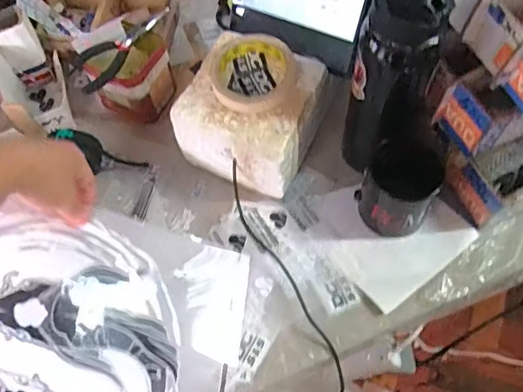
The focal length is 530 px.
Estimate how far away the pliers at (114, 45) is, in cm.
64.7
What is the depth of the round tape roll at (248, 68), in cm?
58.9
